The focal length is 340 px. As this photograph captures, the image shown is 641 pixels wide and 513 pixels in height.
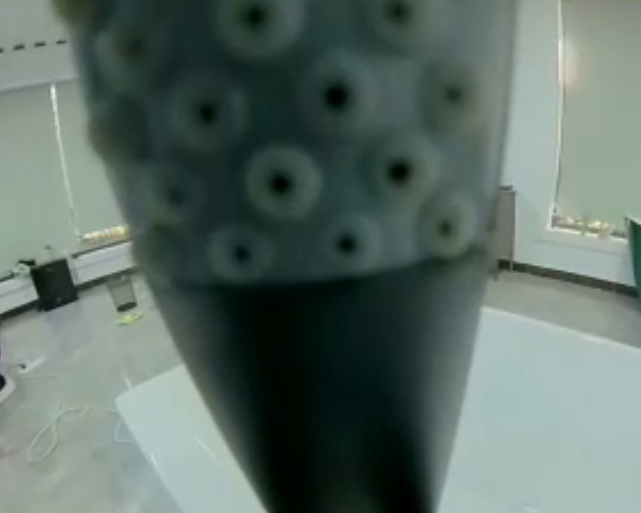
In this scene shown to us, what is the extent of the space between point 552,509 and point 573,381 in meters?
0.352

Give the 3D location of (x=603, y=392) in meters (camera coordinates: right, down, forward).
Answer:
(0.624, 0.268, 0.570)

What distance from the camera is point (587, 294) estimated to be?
8.457 feet

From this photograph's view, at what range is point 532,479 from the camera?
653 millimetres

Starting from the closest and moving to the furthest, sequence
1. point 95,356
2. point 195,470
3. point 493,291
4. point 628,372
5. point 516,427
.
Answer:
point 195,470 → point 628,372 → point 516,427 → point 95,356 → point 493,291

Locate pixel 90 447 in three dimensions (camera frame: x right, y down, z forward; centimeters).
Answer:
(-106.2, 77.9, 125.2)

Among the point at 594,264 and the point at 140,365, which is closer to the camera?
the point at 140,365

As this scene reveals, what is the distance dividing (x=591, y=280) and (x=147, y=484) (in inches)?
147.29

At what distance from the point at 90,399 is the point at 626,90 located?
4630 mm

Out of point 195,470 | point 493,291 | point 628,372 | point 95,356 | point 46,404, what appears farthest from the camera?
point 493,291

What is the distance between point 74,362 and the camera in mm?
2138

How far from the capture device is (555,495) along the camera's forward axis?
60.1 centimetres

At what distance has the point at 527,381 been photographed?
70.2 cm

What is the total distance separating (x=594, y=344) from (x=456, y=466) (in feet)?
1.690

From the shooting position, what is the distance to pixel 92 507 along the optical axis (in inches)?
36.70

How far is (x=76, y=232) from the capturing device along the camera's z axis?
4.514 m

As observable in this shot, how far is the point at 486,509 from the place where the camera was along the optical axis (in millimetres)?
678

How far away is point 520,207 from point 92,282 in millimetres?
5382

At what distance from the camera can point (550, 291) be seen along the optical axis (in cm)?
267.4

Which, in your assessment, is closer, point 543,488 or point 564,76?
point 543,488

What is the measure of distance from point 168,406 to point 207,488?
0.702ft

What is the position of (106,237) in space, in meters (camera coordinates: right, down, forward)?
(-3.071, -0.397, 4.766)

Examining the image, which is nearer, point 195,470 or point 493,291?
point 195,470
